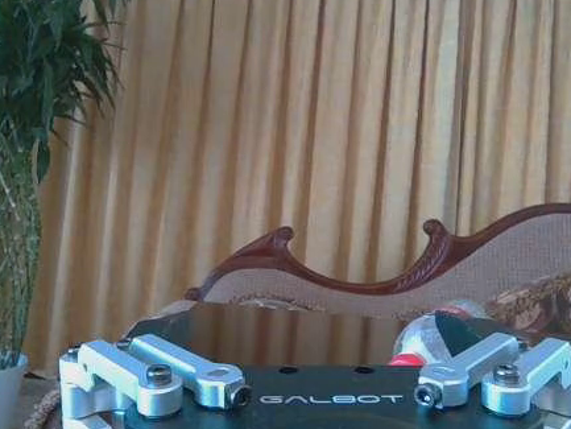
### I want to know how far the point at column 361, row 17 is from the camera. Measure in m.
2.47

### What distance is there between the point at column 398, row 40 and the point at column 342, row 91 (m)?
0.37

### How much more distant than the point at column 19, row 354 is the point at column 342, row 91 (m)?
0.57

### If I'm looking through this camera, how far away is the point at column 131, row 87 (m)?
2.48

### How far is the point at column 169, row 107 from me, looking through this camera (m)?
2.48

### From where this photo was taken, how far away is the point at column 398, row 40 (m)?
2.46

